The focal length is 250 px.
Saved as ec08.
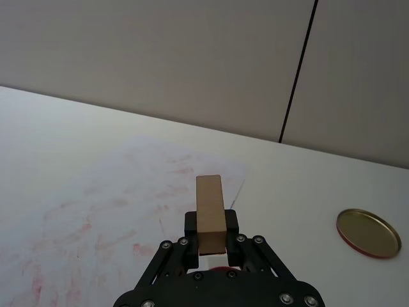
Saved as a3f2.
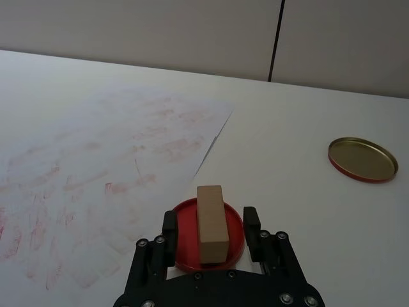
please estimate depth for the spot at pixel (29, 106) 347 millimeters
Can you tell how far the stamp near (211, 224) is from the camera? 163 millimeters
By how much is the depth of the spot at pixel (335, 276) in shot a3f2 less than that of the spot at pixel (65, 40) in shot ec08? 277 millimeters
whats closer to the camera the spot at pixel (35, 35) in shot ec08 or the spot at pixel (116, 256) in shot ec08 the spot at pixel (116, 256) in shot ec08
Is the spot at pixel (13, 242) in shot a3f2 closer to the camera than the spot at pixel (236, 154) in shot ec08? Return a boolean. true
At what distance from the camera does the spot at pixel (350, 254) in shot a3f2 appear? 193 millimeters
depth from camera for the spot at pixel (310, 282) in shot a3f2 176 millimeters
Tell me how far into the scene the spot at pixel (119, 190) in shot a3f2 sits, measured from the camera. 237 millimeters
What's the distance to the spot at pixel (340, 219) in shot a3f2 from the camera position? 216 millimeters
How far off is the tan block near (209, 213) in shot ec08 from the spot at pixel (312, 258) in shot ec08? 165 millimeters
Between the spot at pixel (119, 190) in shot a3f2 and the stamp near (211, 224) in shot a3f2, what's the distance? 112 millimeters
